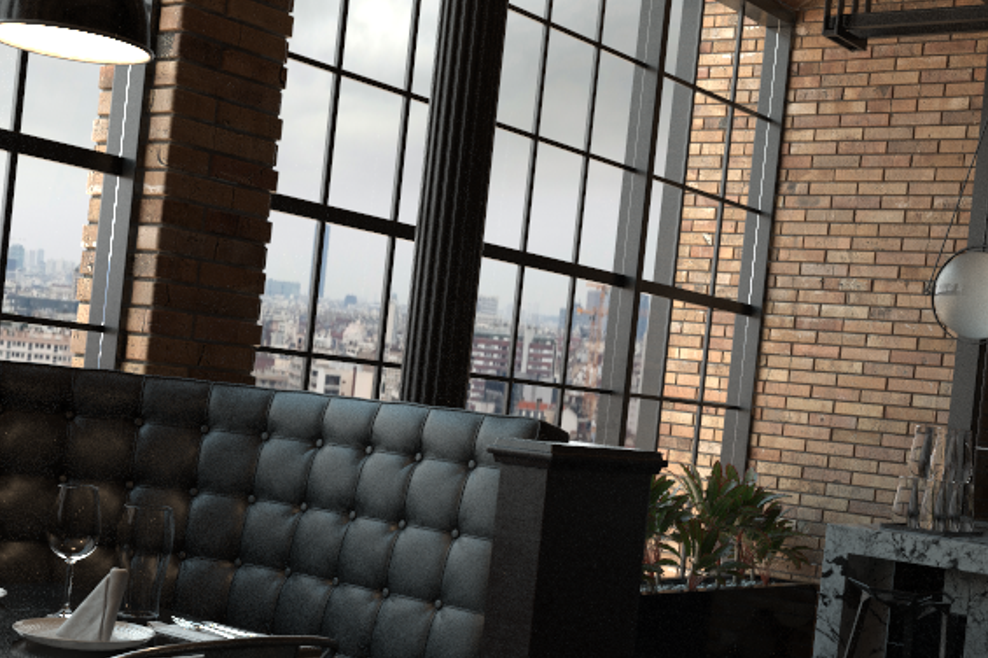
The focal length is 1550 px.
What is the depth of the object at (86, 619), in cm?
263.4
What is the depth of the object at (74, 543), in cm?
283.1
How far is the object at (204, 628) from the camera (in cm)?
283.6
